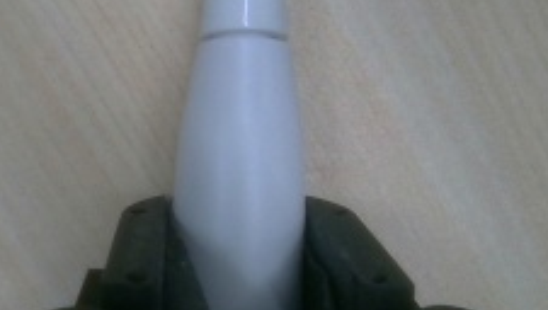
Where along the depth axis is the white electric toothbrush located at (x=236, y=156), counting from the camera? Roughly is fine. The depth of the white electric toothbrush located at (x=236, y=156) is 84 millimeters.
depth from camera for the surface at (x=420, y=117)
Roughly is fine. The z-distance from the camera to the surface at (x=420, y=117) is 118 millimeters.
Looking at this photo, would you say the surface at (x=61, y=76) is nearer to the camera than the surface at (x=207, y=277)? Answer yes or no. No.
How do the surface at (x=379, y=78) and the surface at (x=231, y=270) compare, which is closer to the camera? From the camera's viewpoint, the closer of the surface at (x=379, y=78) and the surface at (x=231, y=270) is the surface at (x=231, y=270).
